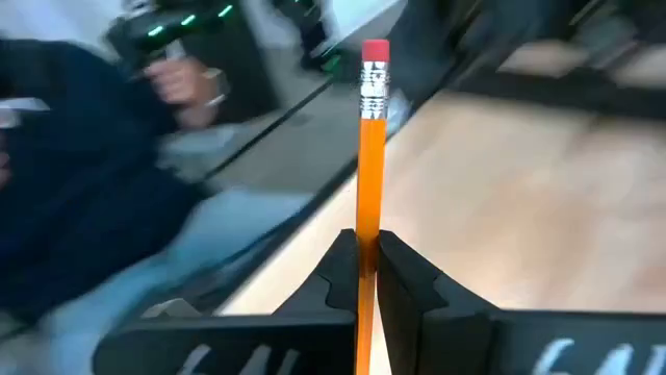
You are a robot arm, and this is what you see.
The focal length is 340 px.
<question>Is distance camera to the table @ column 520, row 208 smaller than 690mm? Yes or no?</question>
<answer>Yes</answer>
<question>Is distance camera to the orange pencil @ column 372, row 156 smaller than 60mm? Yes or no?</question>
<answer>No</answer>
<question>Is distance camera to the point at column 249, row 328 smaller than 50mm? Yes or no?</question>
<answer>Yes</answer>
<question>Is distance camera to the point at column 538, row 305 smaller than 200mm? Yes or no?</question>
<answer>No</answer>
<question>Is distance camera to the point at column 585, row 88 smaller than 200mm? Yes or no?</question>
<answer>No</answer>
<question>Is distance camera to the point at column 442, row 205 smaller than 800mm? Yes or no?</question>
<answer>Yes</answer>
